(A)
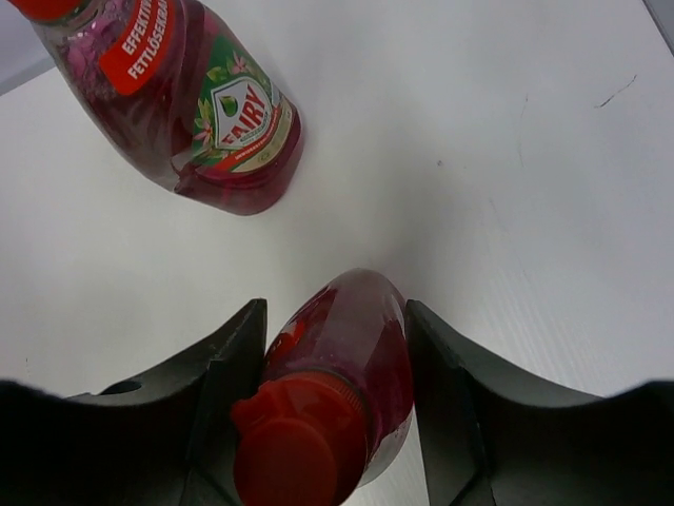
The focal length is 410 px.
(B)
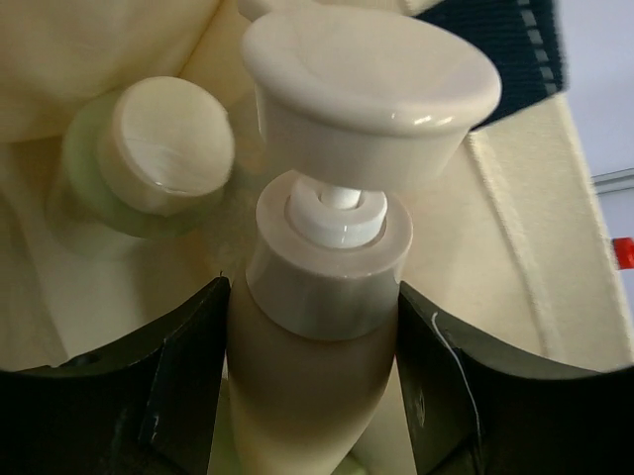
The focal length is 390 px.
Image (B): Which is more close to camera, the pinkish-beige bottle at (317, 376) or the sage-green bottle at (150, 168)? pinkish-beige bottle
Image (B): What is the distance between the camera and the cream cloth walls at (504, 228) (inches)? 4.7
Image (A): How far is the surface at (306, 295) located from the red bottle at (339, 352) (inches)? 7.3
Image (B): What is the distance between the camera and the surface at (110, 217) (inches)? 6.2
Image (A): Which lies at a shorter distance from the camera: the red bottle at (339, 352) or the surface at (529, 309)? red bottle at (339, 352)
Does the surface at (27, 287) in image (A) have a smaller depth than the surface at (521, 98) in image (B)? no
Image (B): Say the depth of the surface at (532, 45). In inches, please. 3.6
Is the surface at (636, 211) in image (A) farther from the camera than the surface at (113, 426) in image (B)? yes
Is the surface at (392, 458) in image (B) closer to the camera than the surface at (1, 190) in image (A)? yes
